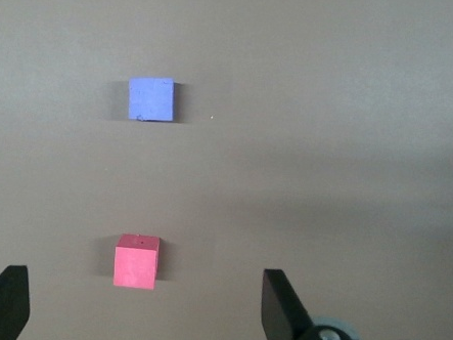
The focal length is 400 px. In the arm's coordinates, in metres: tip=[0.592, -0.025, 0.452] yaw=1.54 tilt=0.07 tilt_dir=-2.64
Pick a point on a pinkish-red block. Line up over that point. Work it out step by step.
Pinkish-red block: at (137, 252)
Where the gripper would land: (175, 172)
Gap right in the image ≈ -0.055 m
Gap up in the image ≈ -0.108 m
Image right, in the arm's axes = (cos(yaw), sin(yaw)) = (cos(1.54), sin(1.54)) = (0.031, 1.000)
Image up, in the arm's axes = (-sin(yaw), cos(yaw)) = (-1.000, 0.031)
Move = gap right · image right + gap up · image up = -0.055 · (0.031, 1.000) + (-0.108) · (-1.000, 0.031) = (0.106, -0.058) m
New position = tip + move = (0.592, -0.025) + (0.106, -0.058) = (0.698, -0.083) m
Length of the move = √(0.106² + (-0.058)²) = 0.121 m
Lined up already (within 0.02 m)? 0.121 ≥ 0.02, so no
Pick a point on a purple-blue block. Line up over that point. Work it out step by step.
Purple-blue block: at (150, 93)
Where the gripper would land: (175, 172)
Gap right in the image ≈ -0.030 m
Gap up in the image ≈ 0.117 m
Image right, in the arm's axes = (cos(yaw), sin(yaw)) = (cos(1.54), sin(1.54)) = (0.031, 1.000)
Image up, in the arm's axes = (-sin(yaw), cos(yaw)) = (-1.000, 0.031)
Move = gap right · image right + gap up · image up = -0.030 · (0.031, 1.000) + 0.117 · (-1.000, 0.031) = (-0.118, -0.026) m
New position = tip + move = (0.592, -0.025) + (-0.118, -0.026) = (0.474, -0.051) m
Length of the move = √((-0.118)² + (-0.026)²) = 0.121 m
Lined up already (within 0.02 m)? 0.121 ≥ 0.02, so no
